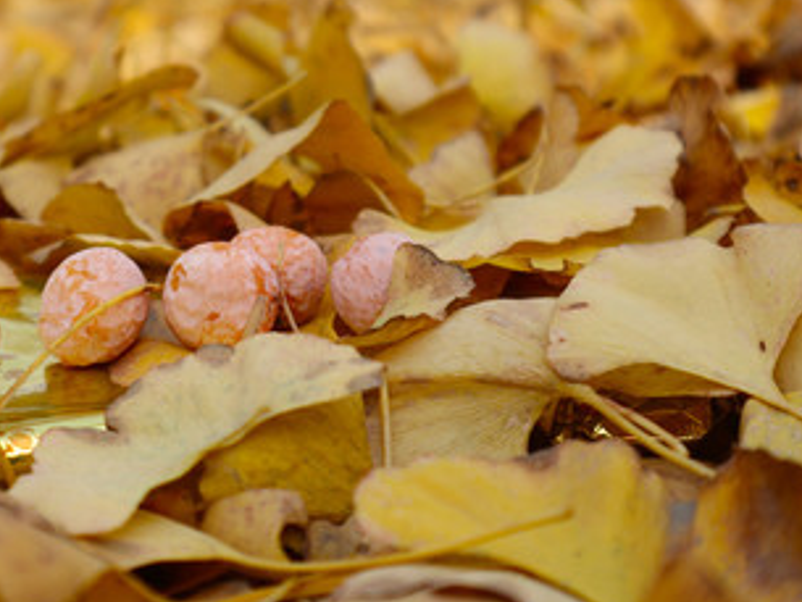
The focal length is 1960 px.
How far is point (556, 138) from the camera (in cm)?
50.1
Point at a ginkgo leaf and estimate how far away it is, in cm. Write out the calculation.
Pixel: (182, 424)
Edge pixels: (19, 500), (351, 348)
Size in pixels = √((351 - 19)² + (500 - 348)²) = 365 px
Physical size ≈ 6.9 cm
Distance = focal length × physical size / size in pixels = 1960 × 6.9 / 365 = 37.1 cm
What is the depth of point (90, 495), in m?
0.36
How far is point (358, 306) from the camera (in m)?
0.42
